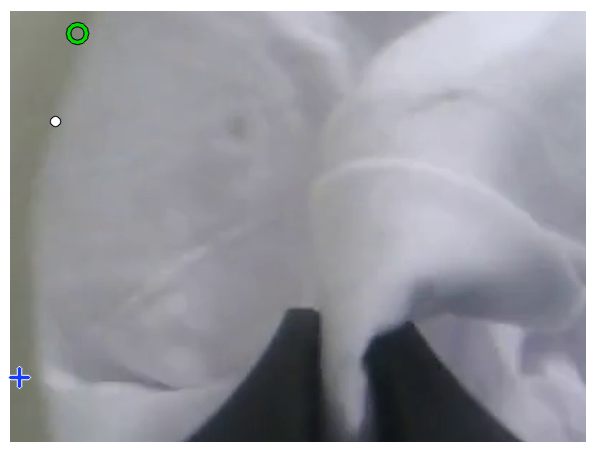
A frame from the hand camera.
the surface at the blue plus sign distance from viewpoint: 250 mm
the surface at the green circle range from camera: 263 mm
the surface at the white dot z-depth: 259 mm
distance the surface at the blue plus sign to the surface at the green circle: 123 mm
